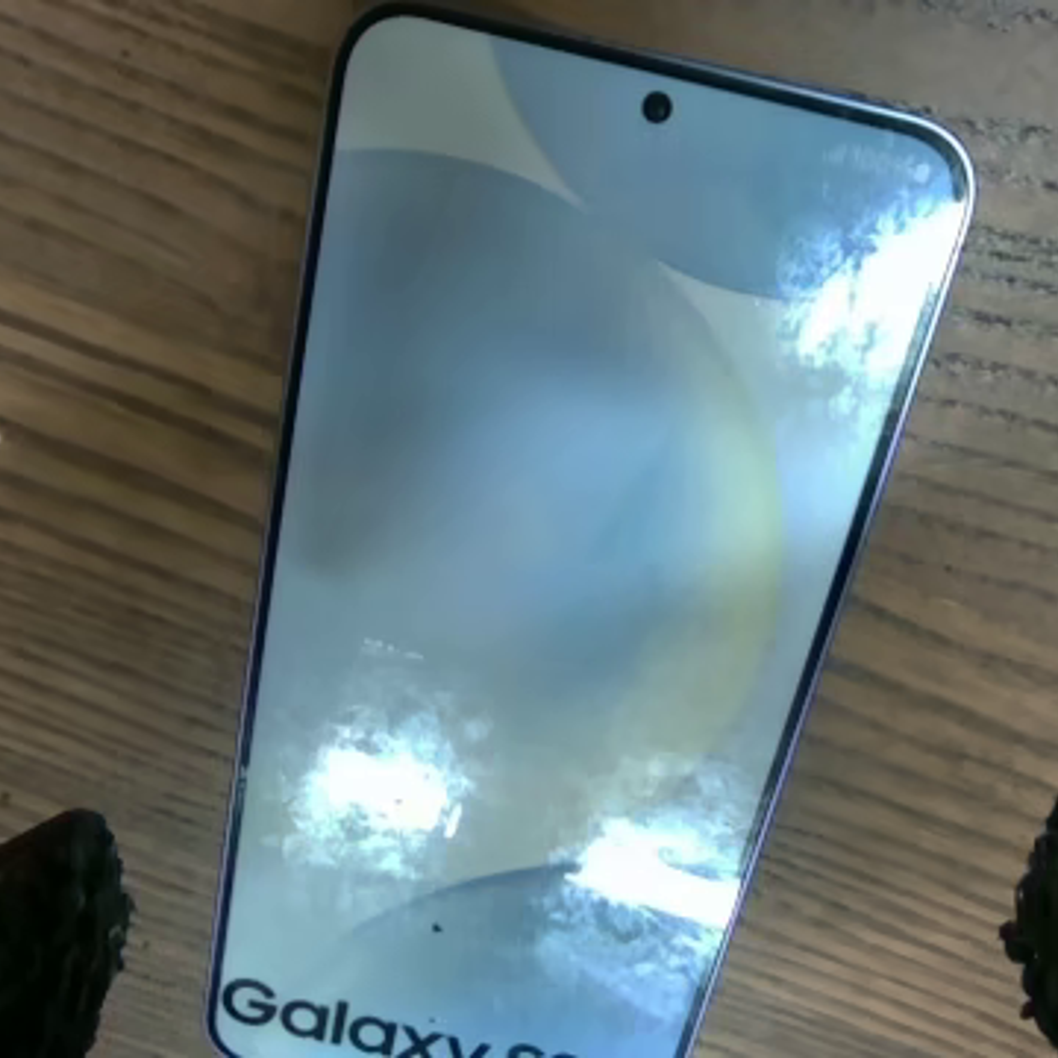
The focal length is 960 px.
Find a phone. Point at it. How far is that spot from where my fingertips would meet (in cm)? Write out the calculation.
Where the fingertips would meet: pixel (581, 868), depth ~ 9.5 cm
Phone: pixel (636, 239), depth ~ 11.0 cm
Forward = object depth - fingertip depth = 11.0 - 9.5 = 1.5 cm
Right of the fingertips ~ 0.6 cm
Down from the fingertips ~ -6.7 cm
Distance = sqrt(forward**2 + right**2 + down**2) = sqrt(1.5**2 + 0.6**2 + (-6.7)**2) = 6.9 cm
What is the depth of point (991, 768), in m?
0.139
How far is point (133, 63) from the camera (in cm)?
11.6
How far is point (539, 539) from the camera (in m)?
0.122
